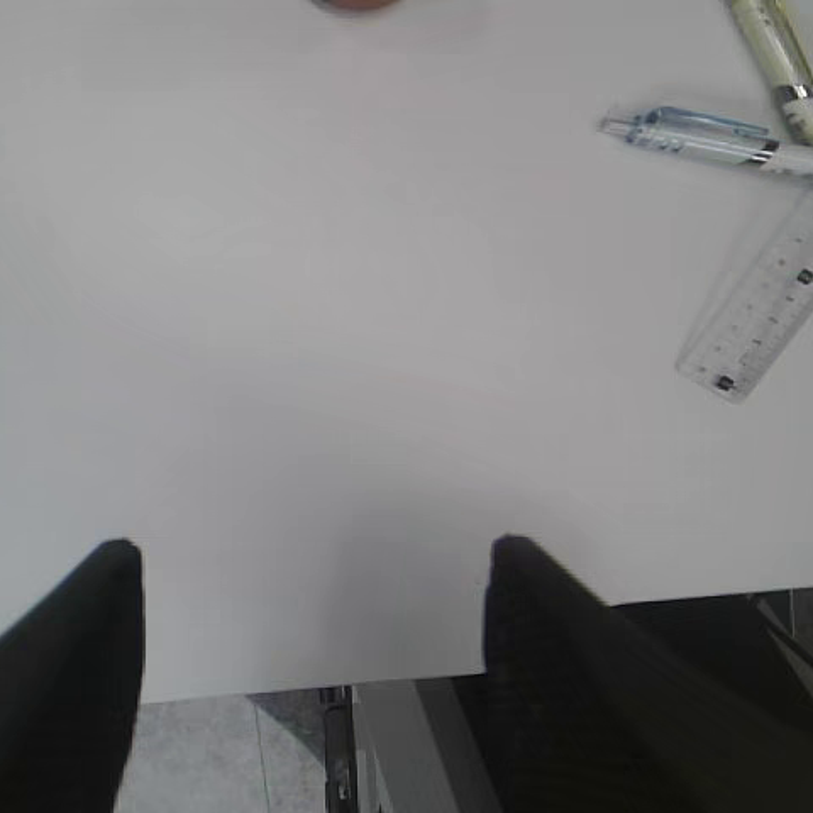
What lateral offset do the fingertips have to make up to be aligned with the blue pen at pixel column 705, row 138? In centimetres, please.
Compared with the fingertips, the blue pen at pixel column 705, row 138 sits off to the side by 15.3 cm right.

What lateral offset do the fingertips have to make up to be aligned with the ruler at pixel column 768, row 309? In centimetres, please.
Compared with the fingertips, the ruler at pixel column 768, row 309 sits off to the side by 18.2 cm right.

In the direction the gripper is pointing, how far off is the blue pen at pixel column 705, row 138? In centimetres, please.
Projected onto the approach axis, the distance from the fingertips to the blue pen at pixel column 705, row 138 comes to 23.6 cm.

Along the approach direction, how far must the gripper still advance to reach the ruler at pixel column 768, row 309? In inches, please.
Only counting the approach direction, the ruler at pixel column 768, row 309 is forward of the fingertip plane by 8.7 in.

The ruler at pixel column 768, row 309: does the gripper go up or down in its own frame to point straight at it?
In the gripper's frame, pointing straight at the ruler at pixel column 768, row 309 requires the gripper to move down.

